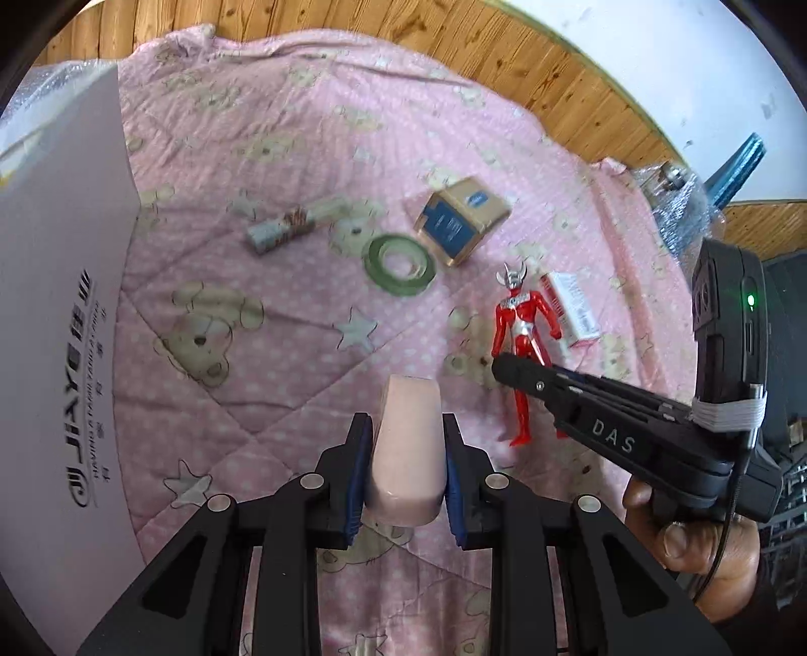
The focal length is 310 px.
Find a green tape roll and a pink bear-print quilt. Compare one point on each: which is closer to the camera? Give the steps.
Green tape roll: at (388, 244), depth ≈ 21.5 cm
Pink bear-print quilt: at (247, 361), depth ≈ 14.8 cm
Comparison: 14.8 < 21.5
Closer: pink bear-print quilt
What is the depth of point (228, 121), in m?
0.215
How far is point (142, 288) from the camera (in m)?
0.137
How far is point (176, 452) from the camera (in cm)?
11.5
